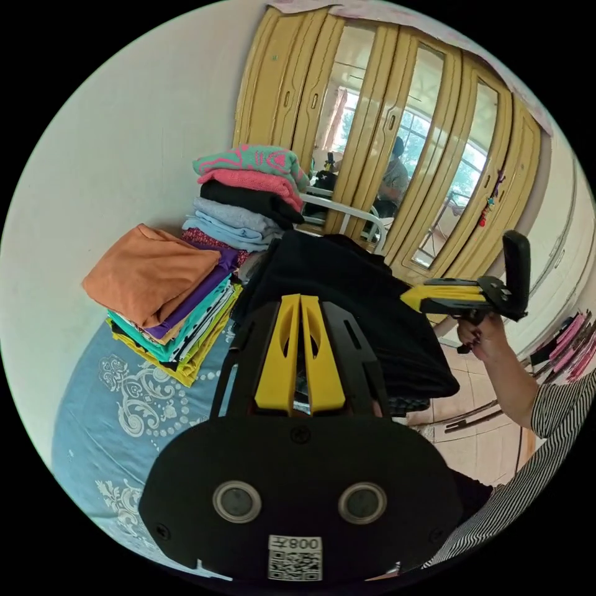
Query: Is the surface at (407, 379) more than 20 centimetres from where the picture was taken? Write 1 for yes and 0 for no.
Result: 1
Query: The surface at (316, 397) — depth?
Result: 6.4 centimetres
Query: Please tell me the depth of the surface at (413, 325) as seen from the camera.
Result: 37.8 centimetres
